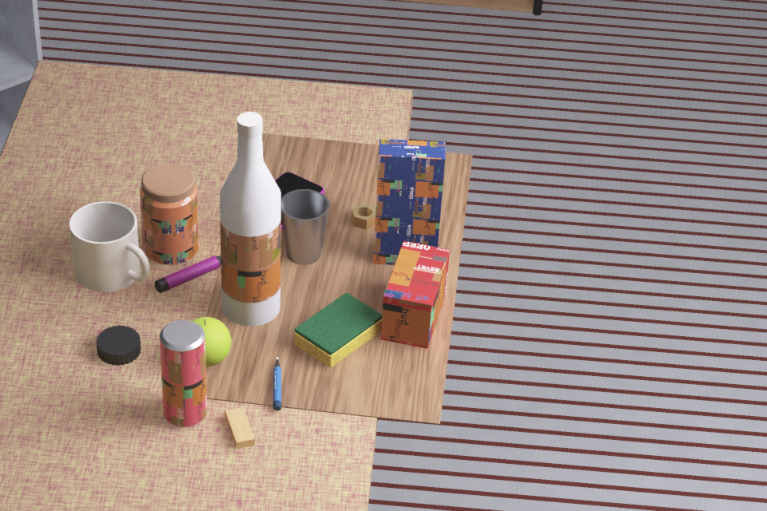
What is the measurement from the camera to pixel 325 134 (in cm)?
259.4

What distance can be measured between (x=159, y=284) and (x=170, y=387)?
0.246m

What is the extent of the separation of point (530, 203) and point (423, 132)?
1.040 ft

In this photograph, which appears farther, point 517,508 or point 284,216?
point 517,508

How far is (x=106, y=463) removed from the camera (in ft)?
6.811

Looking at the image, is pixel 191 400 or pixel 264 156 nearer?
pixel 191 400

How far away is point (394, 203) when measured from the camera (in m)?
2.302

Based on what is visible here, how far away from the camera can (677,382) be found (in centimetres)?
321.0

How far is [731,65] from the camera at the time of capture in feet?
13.183

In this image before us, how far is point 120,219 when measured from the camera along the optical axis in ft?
7.648

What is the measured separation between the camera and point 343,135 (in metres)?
2.595

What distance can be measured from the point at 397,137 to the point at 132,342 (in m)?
0.585

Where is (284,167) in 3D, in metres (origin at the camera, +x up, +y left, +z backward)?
(0.127, 0.142, -2.526)

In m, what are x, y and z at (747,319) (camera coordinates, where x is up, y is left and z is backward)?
(-0.123, -0.693, -3.351)

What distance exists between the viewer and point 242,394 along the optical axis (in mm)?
2171

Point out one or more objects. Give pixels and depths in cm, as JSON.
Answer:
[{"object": "block", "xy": [239, 428], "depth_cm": 211.3}, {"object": "cap", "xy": [118, 345], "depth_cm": 220.5}]

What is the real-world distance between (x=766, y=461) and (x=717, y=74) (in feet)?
3.941

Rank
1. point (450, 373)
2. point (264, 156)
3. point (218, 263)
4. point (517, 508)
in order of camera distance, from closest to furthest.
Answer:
point (218, 263), point (264, 156), point (517, 508), point (450, 373)
